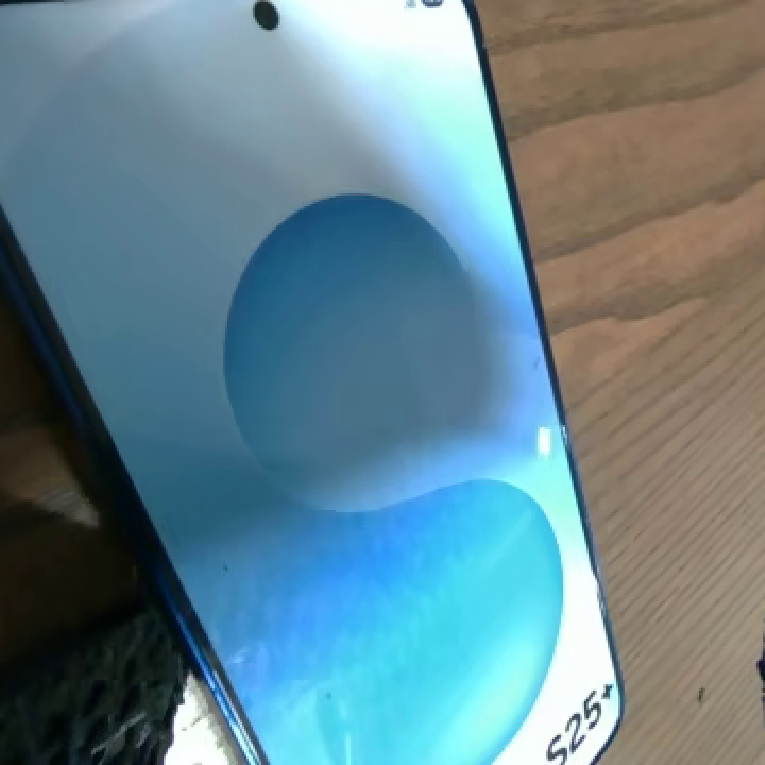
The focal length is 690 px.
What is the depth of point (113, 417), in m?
0.081
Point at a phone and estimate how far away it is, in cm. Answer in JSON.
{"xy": [228, 158], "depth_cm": 8.4}
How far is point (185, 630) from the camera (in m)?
0.090
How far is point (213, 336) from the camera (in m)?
0.086
